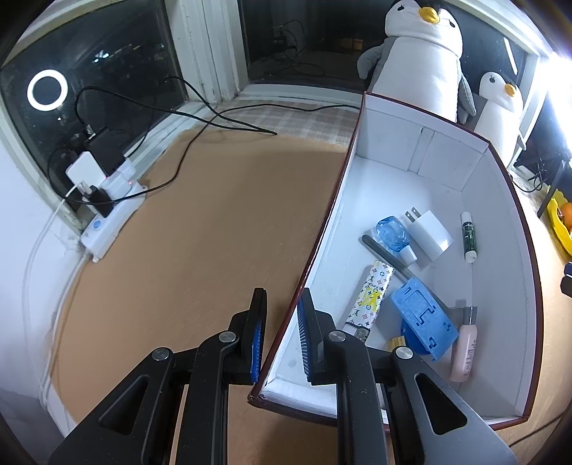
Prompt: The white power strip at (110, 218) or the white charger at (431, 234): which one is farther away from the camera? Use a full sentence.
Response: Measured from the camera, the farther of the white power strip at (110, 218) and the white charger at (431, 234) is the white power strip.

Prompt: What's the distance to point (181, 162) from the camera position? Tell me briefly.
Response: Point (181, 162) appears at a camera distance of 31.7 centimetres.

Prompt: Distance from point (181, 162) to the small blue bottle at (393, 233)? Use a full sentence.
Response: The estimated distance from point (181, 162) to the small blue bottle at (393, 233) is 32.3 centimetres.

